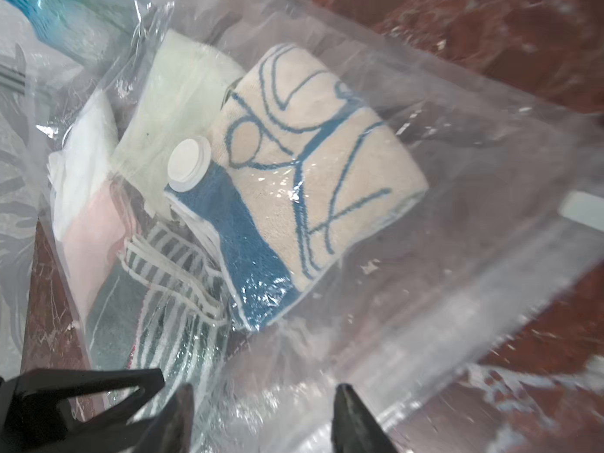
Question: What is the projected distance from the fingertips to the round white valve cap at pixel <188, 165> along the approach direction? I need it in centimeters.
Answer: ~21 centimetres

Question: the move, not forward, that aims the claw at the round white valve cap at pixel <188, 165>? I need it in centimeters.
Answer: left: 7 centimetres; up: 1 centimetre

